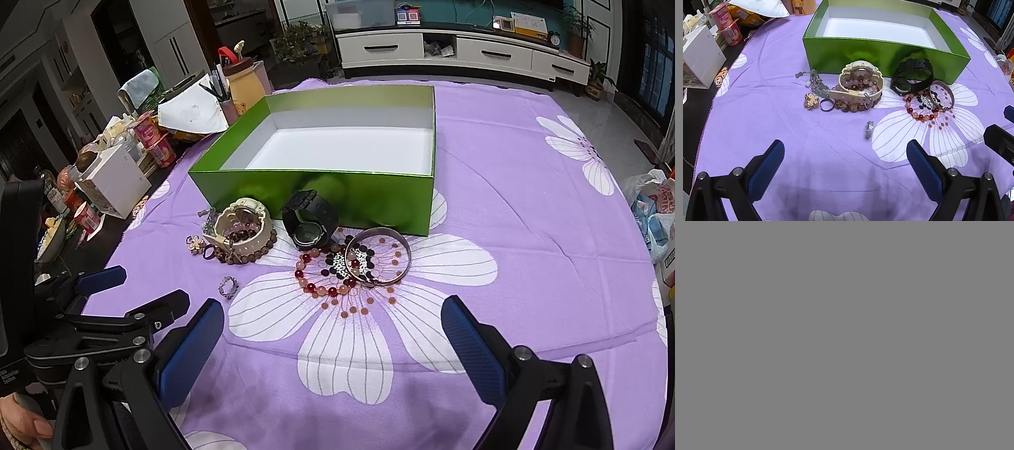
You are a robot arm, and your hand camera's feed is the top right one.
Query: For a 5 cm opening, is the gold flower brooch at (811, 101) narrow enough? (Y/N)
Result: Y.
Query: Q: distance between the gold flower brooch at (811, 101) and the cream watch at (860, 83)?
Result: 7.8 cm.
Query: Need the farther of the open green box at (883, 53) and the black watch at (912, 78) from the camera.
Result: The black watch.
Query: what depth is the gold flower brooch at (811, 101) at
Result: 20.6 cm.
